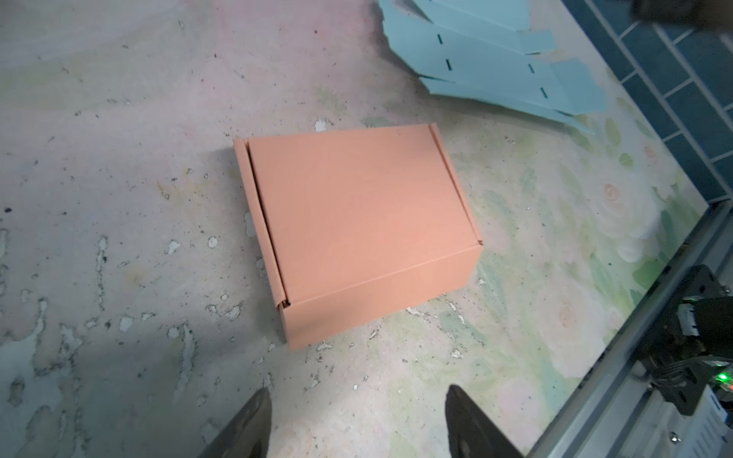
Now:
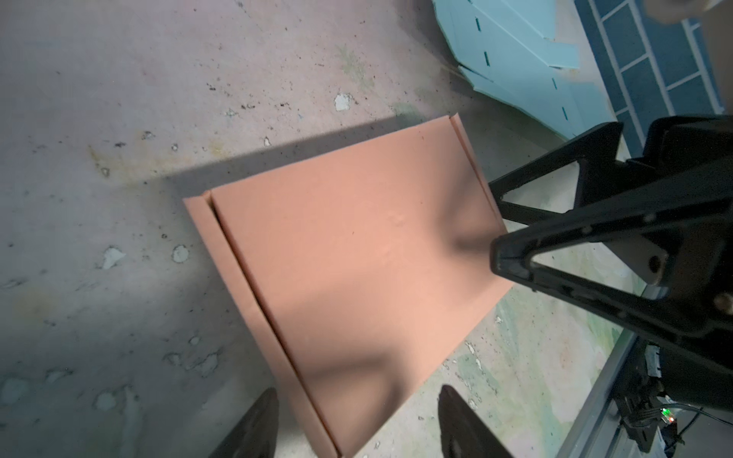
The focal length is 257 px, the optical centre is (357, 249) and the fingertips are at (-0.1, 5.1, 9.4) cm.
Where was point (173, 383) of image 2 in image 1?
[212, 324]
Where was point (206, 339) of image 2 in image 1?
[231, 296]
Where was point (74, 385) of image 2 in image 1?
[156, 322]
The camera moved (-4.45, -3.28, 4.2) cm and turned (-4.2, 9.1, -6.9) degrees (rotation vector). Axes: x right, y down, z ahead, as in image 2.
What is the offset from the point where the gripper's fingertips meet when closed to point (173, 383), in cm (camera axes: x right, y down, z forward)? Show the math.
Same point in image 1: (212, 324)
Lens distortion: small
Corrected for the turn = (212, 324) rotated by (4.2, -9.1, 6.9) degrees = (148, 289)
Shift in y = 289 - 383 = -94 px
Pixels from centre = 289 - 249 = 40 px
Depth = (focal length × move down - pixels from centre × move ahead) / shift = (257 × (-3.28) - 40 × 4.2) / (-94) = (-842.96 - 168) / (-94) = -1010.96 / (-94) = 10.8 cm
Right of the camera ≈ -7.7 cm
Down from the camera ≈ 5.2 cm
From the fingertips = (right, down, depth) - fingertips = (-7.7, 5.2, 10.8) - (-0.1, 5.1, 9.4) = (-7.6, 0.1, 1.4) cm
Between the fingers? no
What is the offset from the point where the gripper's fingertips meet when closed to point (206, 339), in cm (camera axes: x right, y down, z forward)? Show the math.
Same point in image 1: (231, 296)
Lens distortion: small
Corrected for the turn = (231, 296) rotated by (4.2, -9.1, 6.9) degrees = (173, 261)
Shift in y = 261 - 339 = -78 px
Pixels from centre = 261 - 249 = 12 px
Depth = (focal length × move down - pixels from centre × move ahead) / shift = (257 × (-3.28) - 12 × 4.2) / (-78) = (-842.96 - 50.4) / (-78) = -893.36 / (-78) = 11.5 cm
Right of the camera ≈ -6.8 cm
Down from the camera ≈ 3.7 cm
From the fingertips = (right, down, depth) - fingertips = (-6.8, 3.7, 11.5) - (-0.1, 5.1, 9.4) = (-6.7, -1.4, 2.1) cm
Between the fingers? no
